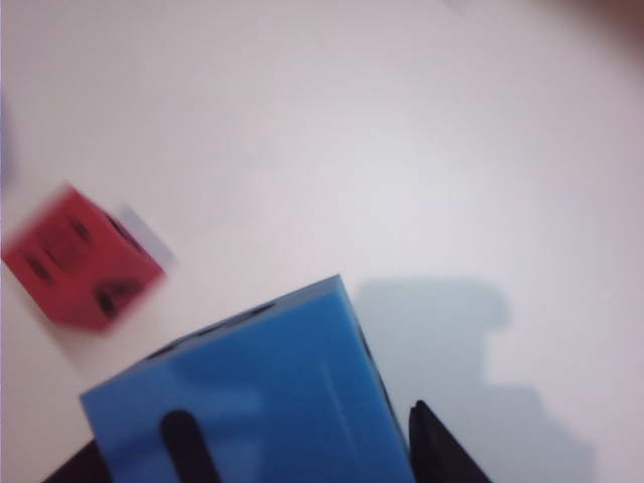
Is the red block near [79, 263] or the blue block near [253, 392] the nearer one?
the blue block
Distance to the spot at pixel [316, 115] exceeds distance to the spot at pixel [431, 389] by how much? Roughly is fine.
~2 in
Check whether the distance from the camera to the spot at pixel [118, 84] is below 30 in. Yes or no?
yes
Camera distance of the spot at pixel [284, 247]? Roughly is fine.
~11 in
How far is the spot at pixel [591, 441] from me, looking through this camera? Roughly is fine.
~10 in
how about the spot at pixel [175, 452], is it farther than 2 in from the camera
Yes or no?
yes
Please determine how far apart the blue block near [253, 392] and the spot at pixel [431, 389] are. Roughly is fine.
~8 in
